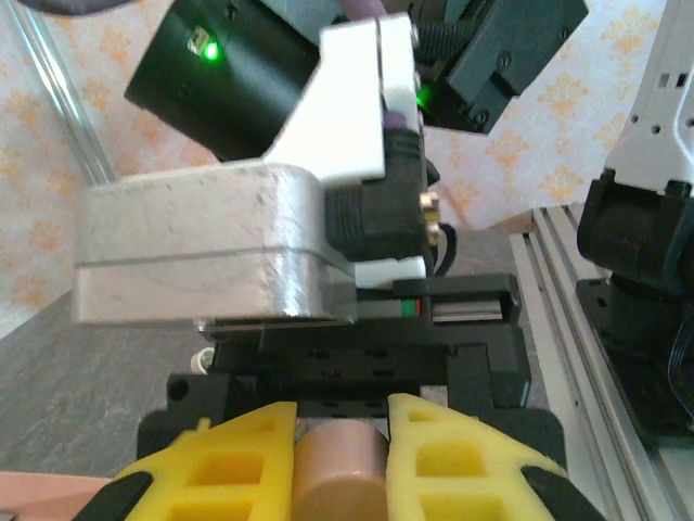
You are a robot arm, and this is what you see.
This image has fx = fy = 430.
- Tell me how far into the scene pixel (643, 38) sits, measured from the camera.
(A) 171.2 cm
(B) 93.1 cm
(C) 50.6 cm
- C
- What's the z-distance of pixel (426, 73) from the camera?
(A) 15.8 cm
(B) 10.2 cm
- A
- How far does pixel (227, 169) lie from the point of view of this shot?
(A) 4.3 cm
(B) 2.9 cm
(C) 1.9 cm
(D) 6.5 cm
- D
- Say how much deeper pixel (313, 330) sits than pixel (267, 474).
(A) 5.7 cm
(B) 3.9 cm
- A
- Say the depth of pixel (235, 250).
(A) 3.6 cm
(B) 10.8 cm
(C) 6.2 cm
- C
